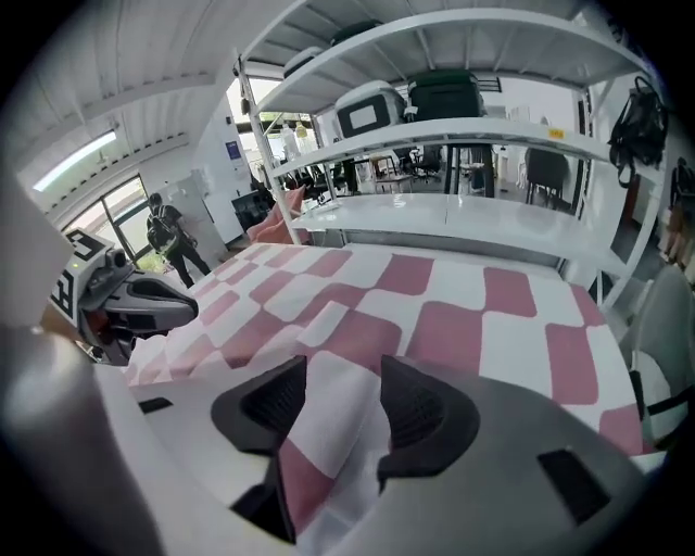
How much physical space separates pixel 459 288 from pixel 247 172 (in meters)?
4.840

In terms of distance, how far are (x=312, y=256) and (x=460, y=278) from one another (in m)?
0.265

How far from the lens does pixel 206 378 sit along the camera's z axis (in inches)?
5.63

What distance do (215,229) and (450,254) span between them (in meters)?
3.979

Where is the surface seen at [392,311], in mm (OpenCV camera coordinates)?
(52, 40, 176)

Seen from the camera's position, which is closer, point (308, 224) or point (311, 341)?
point (311, 341)

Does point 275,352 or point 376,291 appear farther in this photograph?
point 376,291

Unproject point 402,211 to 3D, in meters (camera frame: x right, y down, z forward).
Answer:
(0.303, -0.340, 0.818)

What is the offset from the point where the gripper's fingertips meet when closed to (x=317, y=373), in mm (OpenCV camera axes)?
(-18, 36, 29)

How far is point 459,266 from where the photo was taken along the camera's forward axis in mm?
204

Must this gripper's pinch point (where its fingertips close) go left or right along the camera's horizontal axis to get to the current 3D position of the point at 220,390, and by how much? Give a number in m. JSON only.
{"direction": "left", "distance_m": 0.128}

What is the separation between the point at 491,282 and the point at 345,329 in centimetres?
18.8

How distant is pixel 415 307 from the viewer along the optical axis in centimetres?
17.2

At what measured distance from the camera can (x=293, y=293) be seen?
0.802ft

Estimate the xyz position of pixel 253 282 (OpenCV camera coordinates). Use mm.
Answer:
(-183, 16, 303)

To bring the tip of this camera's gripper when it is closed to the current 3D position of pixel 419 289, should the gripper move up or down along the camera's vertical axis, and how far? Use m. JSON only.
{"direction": "up", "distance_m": 0.035}

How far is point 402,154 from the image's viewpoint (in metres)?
3.465

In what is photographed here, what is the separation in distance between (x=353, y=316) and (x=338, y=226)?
0.787 metres

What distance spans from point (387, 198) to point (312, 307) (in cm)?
113.7

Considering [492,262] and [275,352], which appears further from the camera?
[492,262]

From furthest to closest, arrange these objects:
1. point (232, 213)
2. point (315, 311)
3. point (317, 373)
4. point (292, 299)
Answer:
point (232, 213), point (292, 299), point (315, 311), point (317, 373)

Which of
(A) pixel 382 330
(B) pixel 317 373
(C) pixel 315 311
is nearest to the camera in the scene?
(B) pixel 317 373

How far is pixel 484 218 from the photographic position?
0.595 m

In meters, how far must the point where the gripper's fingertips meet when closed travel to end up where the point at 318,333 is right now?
0.071

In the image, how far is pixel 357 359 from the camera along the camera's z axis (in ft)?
0.457

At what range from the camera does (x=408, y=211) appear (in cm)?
80.3

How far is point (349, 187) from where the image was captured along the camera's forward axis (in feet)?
10.945
